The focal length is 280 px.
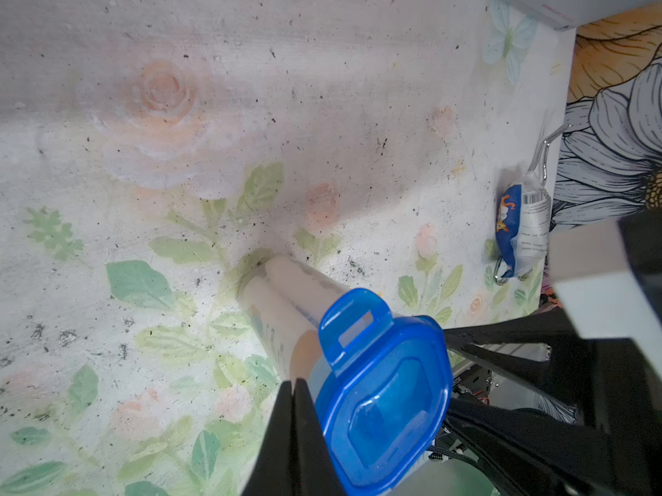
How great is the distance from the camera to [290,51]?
0.216 meters

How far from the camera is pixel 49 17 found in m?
0.135

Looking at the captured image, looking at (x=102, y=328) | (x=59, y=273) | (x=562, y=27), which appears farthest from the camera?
(x=562, y=27)

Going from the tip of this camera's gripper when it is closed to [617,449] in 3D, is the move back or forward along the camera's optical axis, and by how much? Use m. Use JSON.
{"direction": "forward", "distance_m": 0.032}

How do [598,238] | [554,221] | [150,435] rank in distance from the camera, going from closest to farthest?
1. [598,238]
2. [150,435]
3. [554,221]

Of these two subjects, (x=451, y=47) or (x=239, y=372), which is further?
(x=451, y=47)

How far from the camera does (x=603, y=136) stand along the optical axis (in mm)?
499

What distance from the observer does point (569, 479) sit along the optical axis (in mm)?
133

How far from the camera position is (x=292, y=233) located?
0.253m

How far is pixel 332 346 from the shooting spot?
5.09 inches

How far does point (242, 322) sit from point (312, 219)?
0.357 ft

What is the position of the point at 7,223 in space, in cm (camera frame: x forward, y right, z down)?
(14.2, -19.3, -1.4)

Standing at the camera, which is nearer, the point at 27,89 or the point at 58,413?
the point at 27,89

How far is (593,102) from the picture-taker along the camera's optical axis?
0.497m

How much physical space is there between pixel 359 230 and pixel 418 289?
12.8cm

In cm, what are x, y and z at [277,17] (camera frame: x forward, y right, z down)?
(20.5, -4.2, -16.6)

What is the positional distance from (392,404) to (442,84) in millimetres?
311

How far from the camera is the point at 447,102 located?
0.328 meters

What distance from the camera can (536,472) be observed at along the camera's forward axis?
161 millimetres

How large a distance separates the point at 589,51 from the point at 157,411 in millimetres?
734

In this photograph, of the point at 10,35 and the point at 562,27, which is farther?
the point at 562,27

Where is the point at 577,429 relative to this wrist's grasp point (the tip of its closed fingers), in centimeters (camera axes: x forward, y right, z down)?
(4.1, 11.7, 2.5)

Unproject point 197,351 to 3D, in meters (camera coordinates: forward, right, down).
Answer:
(0.226, -0.114, 0.082)

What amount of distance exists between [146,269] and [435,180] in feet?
1.028

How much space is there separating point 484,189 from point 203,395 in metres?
0.410

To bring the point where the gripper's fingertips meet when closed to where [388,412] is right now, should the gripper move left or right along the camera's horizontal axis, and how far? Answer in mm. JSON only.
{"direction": "right", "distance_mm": 39}

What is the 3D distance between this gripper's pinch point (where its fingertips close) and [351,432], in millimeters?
48
